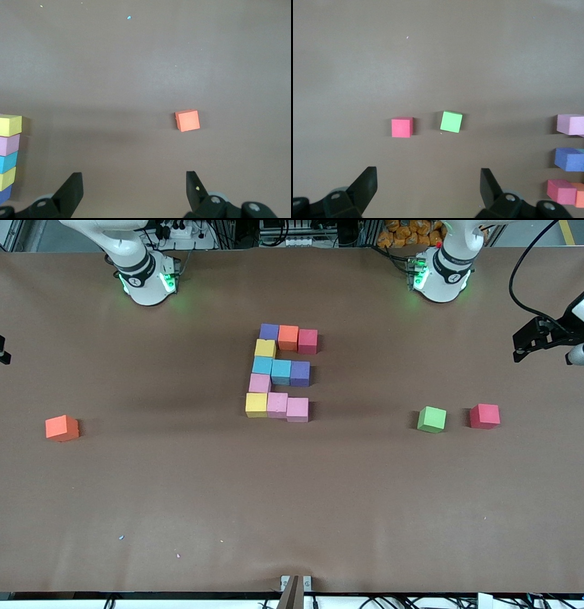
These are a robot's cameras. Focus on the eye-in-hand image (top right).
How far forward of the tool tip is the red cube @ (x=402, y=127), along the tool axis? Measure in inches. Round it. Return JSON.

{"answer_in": 16}

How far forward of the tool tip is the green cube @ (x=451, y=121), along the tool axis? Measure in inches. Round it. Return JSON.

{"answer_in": 16}

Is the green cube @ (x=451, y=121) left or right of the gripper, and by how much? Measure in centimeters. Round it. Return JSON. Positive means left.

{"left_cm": -5}

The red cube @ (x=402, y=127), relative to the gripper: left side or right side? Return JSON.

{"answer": "left"}

